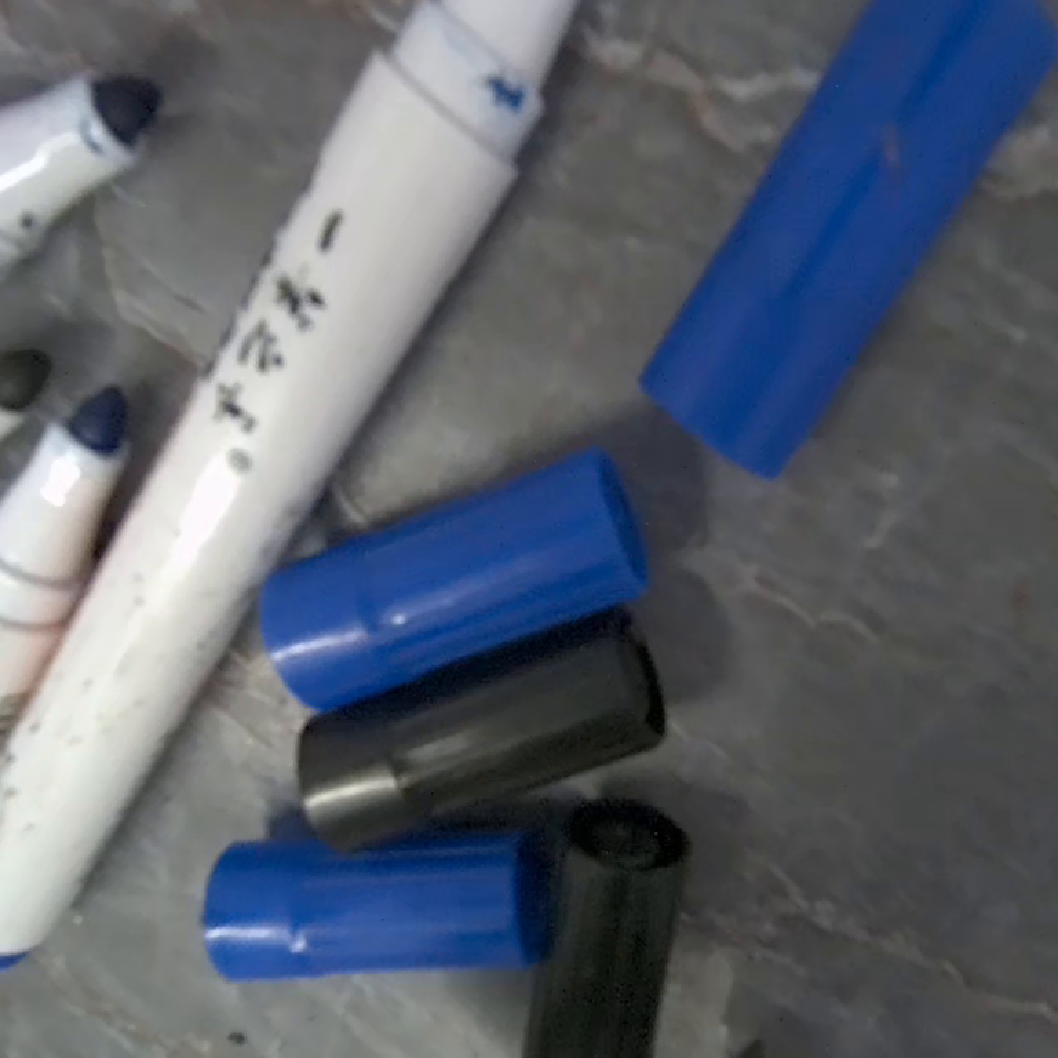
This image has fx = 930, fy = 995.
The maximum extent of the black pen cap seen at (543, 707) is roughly 36 mm.
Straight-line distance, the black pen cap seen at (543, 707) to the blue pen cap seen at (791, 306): 38 mm.
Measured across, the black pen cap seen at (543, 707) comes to 13 mm.
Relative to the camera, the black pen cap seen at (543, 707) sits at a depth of 83 mm.
